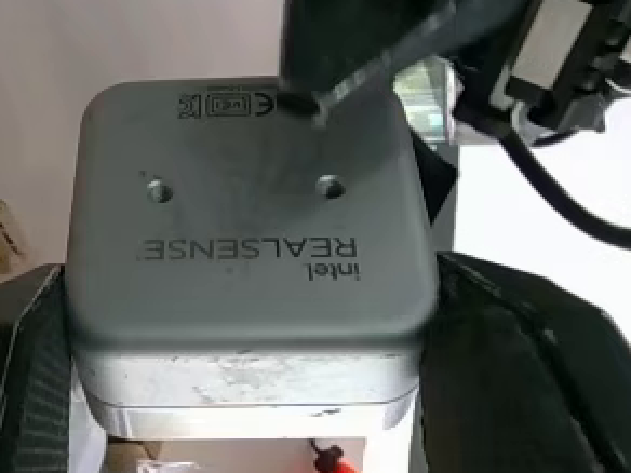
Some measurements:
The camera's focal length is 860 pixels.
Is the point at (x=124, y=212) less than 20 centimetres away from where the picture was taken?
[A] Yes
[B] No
[A]
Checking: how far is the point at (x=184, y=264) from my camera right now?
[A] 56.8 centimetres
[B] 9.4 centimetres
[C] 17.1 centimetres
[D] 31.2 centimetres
[B]
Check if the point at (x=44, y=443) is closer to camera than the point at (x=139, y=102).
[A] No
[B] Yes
[B]
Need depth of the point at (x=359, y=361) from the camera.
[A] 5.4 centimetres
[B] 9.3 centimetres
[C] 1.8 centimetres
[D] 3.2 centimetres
[B]
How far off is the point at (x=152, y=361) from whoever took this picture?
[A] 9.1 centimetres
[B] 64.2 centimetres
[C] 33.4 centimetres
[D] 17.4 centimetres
[A]
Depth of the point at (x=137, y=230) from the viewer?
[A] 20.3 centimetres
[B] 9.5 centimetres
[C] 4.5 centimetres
[B]
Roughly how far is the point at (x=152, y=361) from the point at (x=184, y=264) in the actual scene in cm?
1.1 centimetres
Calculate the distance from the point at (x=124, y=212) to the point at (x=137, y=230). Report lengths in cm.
0.3 centimetres
